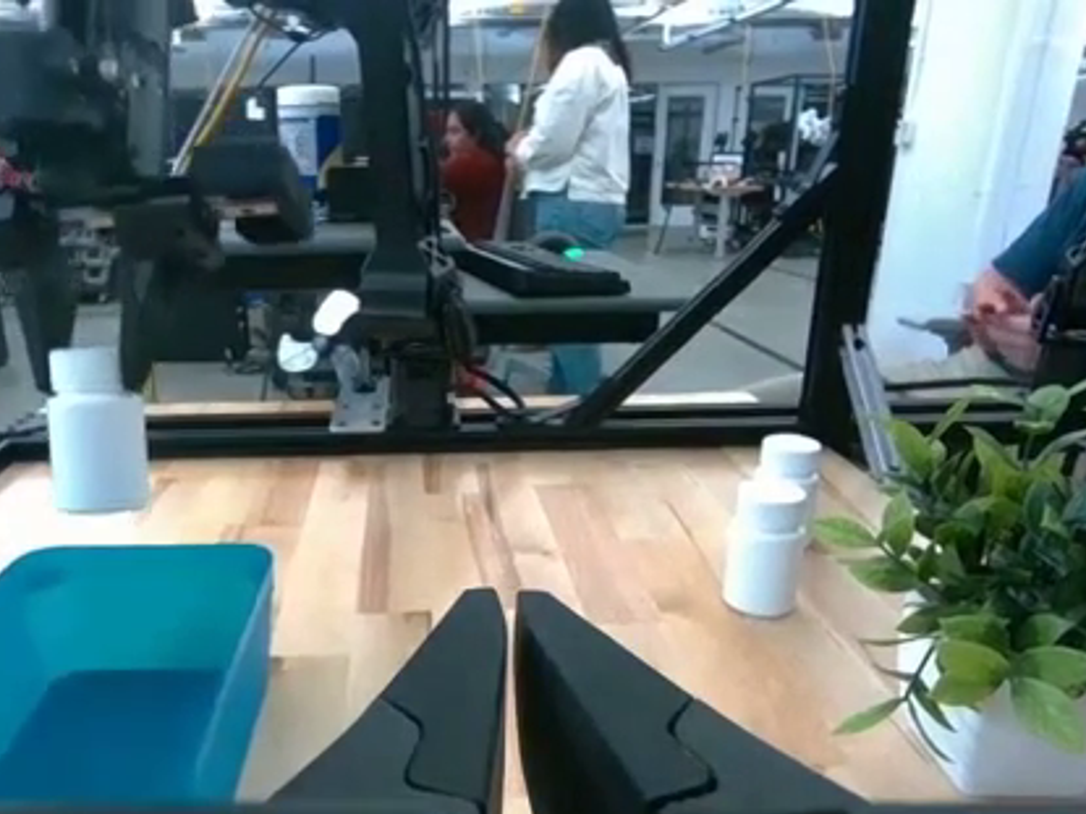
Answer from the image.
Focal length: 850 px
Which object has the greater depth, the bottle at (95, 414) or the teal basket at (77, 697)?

I'd go with the teal basket.

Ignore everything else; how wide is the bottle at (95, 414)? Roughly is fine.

Looks like 4 cm.

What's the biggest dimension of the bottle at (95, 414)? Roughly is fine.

About 7 cm.

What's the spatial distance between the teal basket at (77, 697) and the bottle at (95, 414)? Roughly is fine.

Estimated: 17 cm.

